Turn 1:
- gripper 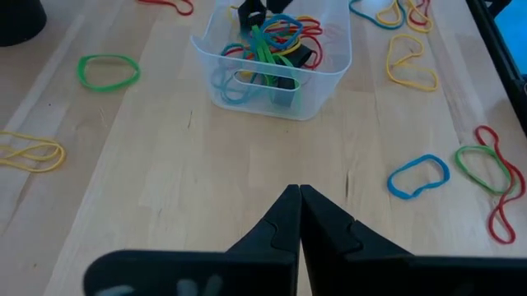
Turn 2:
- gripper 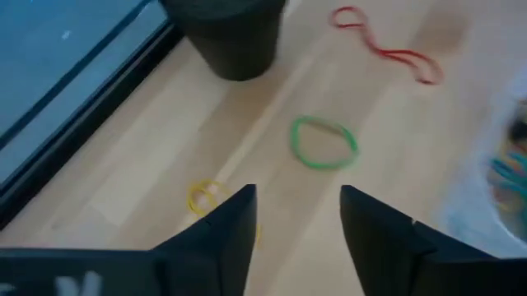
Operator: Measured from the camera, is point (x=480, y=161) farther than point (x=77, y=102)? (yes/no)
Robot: No.
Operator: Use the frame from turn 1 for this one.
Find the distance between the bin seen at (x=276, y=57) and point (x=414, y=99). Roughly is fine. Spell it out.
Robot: Eighteen centimetres.
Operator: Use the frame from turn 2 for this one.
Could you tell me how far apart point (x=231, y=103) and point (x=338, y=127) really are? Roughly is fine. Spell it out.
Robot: Eleven centimetres.
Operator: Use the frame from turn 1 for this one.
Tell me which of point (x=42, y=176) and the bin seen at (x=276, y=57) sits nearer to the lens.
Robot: Point (x=42, y=176).
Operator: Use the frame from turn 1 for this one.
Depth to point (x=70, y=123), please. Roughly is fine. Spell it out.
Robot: Twenty-six centimetres.
